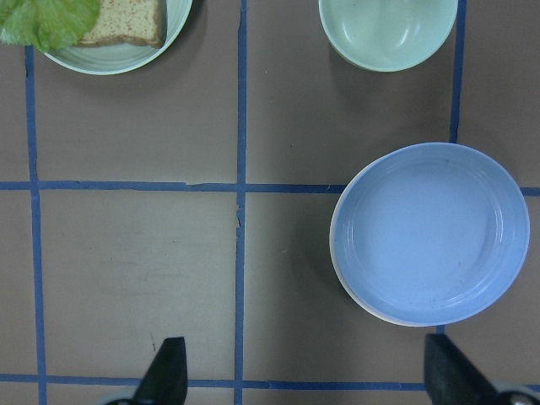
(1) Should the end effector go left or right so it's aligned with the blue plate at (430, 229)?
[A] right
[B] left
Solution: [A]
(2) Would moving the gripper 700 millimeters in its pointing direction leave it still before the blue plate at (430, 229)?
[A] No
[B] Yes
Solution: [A]
